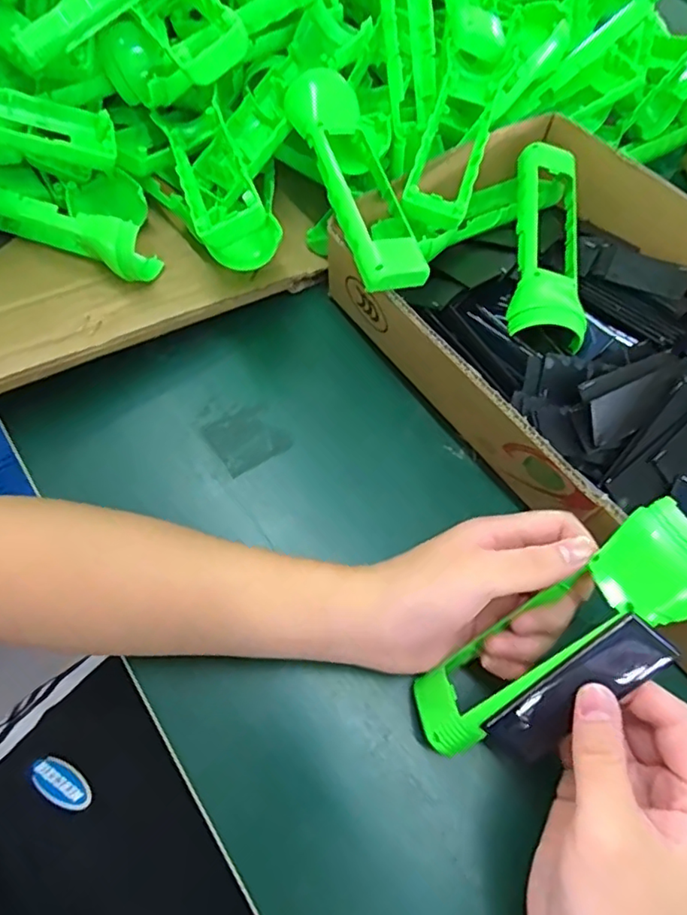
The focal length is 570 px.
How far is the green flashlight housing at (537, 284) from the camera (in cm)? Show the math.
Opposite edges: (557, 146), (545, 327)
Real span ≈ 12.4 cm
Apparent span = √((557 − 545)² + (327 − 146)²) = 181 px
Depth = focal length × real span / apparent span = 570 × 12.4 / 181 = 39.0 cm
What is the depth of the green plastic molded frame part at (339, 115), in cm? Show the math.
Opposite edges: (304, 70), (404, 288)
Real span ≈ 15.0 cm
Apparent span = √((404 − 304)² + (288 − 70)²) = 240 px
Depth = focal length × real span / apparent span = 570 × 15.0 / 240 = 35.6 cm
